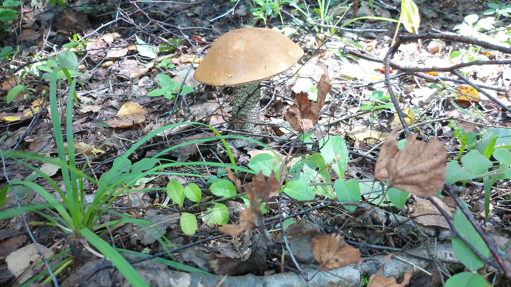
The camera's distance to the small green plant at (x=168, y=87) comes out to 34.4 cm.
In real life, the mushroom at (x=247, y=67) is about 10.0 cm long.
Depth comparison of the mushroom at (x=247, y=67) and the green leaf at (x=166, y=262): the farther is the mushroom.
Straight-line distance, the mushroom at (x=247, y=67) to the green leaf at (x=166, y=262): 17.9 cm.
